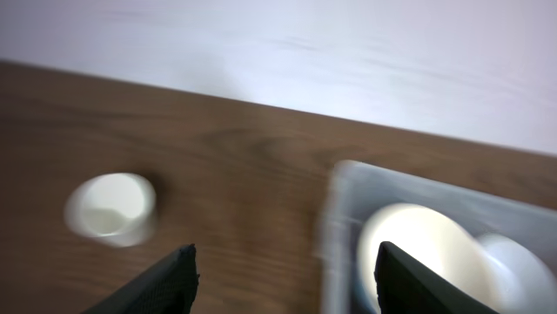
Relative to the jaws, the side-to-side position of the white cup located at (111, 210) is 207 millimeters left.
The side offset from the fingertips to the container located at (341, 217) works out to 67 millimeters right.
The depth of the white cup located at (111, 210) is 341 millimeters.
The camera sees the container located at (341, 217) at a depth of 313 millimeters.
